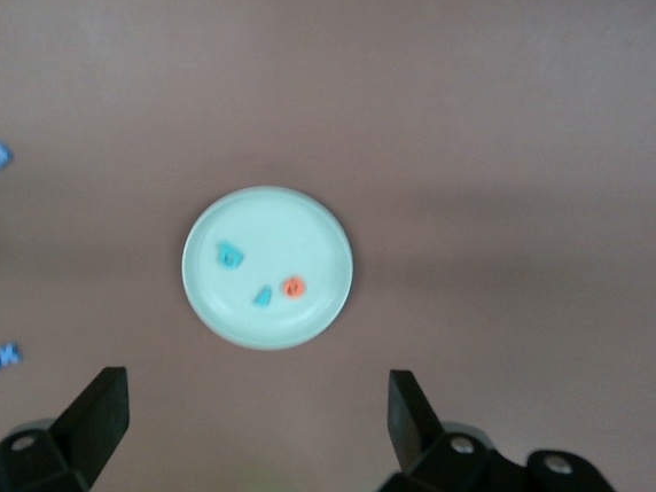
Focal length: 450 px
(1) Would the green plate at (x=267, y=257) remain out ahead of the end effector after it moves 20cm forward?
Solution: Yes
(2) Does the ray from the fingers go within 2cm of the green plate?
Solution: No
